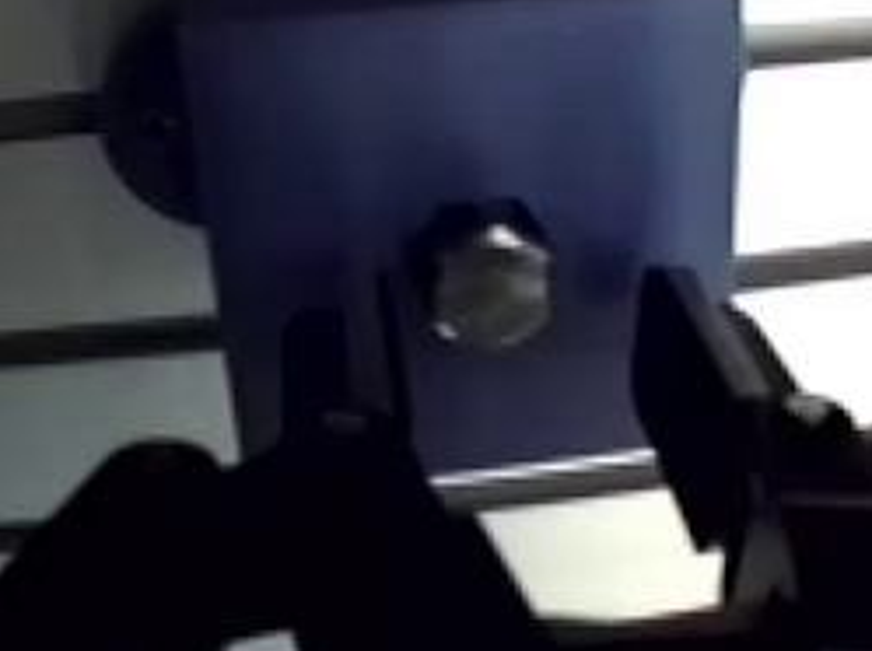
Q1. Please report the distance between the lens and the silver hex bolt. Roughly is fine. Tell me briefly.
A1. Looks like 7 inches.

